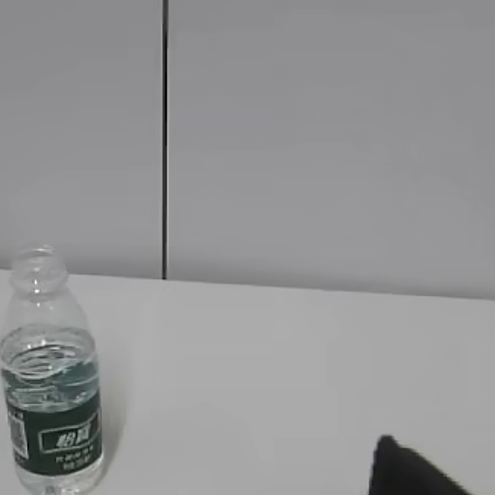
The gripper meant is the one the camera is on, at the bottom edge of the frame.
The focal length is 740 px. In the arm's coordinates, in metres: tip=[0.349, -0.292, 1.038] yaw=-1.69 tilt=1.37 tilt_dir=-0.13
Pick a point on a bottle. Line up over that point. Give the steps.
Bottle: at (52, 381)
Spot straight below the gripper: below the image
Gap right in the image: about -0.062 m
Gap up in the image: about 0.267 m
Image right, in the arm's axes = (cos(yaw), sin(yaw)) = (cos(-1.69), sin(-1.69)) = (-0.119, -0.993)
Image up, in the arm's axes = (-sin(yaw), cos(yaw)) = (0.993, -0.119)
Move = gap right * image right + gap up * image up = -0.062 * (-0.119, -0.993) + 0.267 * (0.993, -0.119) = (0.273, 0.030) m
New position = tip + move = (0.349, -0.292) + (0.273, 0.030) = (0.622, -0.262) m
Length of the move = sqrt(0.273^2 + 0.030^2) = 0.275 m
Lined up already (within 0.02 m)? 0.275 >= 0.02, so no
